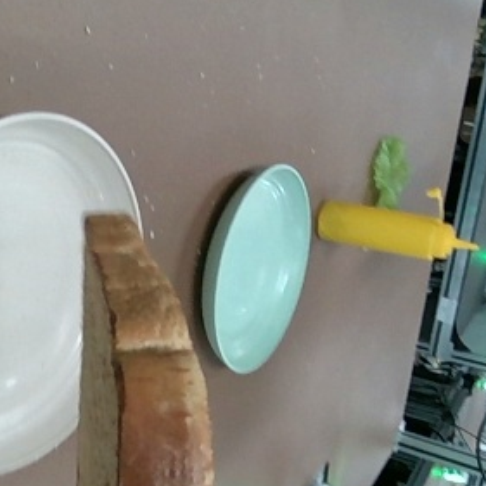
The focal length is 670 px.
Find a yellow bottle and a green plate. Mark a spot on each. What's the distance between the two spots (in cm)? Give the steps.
Yellow bottle: at (407, 234), depth ≈ 76.9 cm
Green plate: at (256, 260), depth ≈ 66.9 cm
Offset in the image plane ≈ 18.6 cm
Depth offset = 76.9 − 66.9 = 10.0 cm
Distance = √(offset in the image plane² + depth offset²) = √(18.6² + 10.0²) = 21.1 cm
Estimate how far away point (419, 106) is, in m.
1.098
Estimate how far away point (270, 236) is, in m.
0.680
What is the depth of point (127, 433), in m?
0.122
